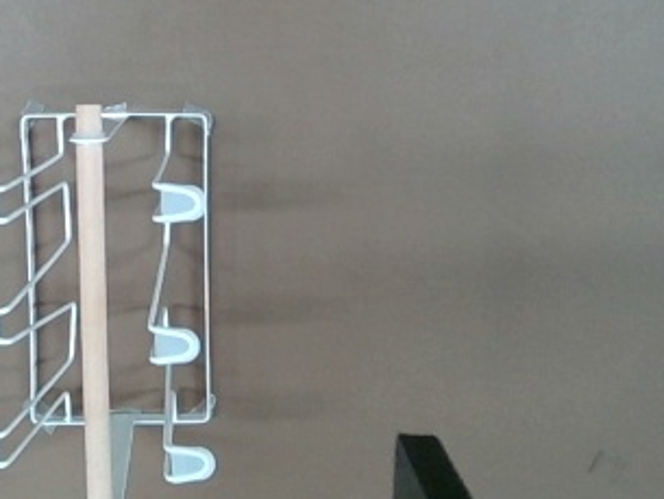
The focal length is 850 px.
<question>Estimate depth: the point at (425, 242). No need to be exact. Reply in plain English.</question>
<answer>From the viewpoint of this photo, the point at (425, 242) is 64 cm away.</answer>
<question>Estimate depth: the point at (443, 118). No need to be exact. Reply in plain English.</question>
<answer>From the viewpoint of this photo, the point at (443, 118) is 62 cm away.</answer>
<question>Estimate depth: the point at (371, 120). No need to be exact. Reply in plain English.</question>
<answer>From the viewpoint of this photo, the point at (371, 120) is 61 cm away.</answer>
